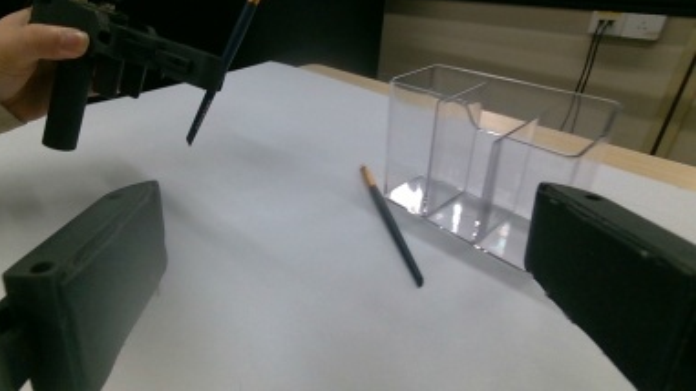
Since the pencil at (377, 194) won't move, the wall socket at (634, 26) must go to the left in the image to meet it.
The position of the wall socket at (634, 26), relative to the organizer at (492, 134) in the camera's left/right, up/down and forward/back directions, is 83.7 cm right, 39.9 cm up and 90.2 cm forward.
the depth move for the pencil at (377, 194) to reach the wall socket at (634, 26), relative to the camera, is farther
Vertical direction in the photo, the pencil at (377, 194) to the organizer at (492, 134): up.
